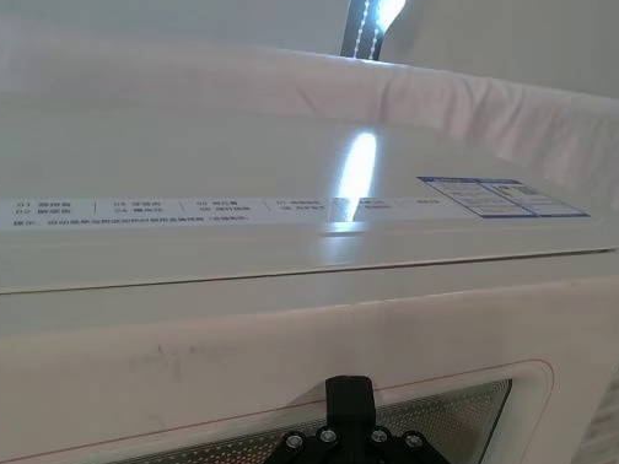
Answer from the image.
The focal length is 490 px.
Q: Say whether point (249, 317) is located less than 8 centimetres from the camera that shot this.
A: no
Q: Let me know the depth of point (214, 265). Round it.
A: 17 centimetres
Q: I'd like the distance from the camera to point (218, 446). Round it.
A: 17 centimetres
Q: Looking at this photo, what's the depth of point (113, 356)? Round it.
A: 15 centimetres
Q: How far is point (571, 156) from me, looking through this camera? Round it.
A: 67 centimetres
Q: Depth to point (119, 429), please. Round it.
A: 16 centimetres
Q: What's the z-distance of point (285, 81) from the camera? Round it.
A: 46 centimetres
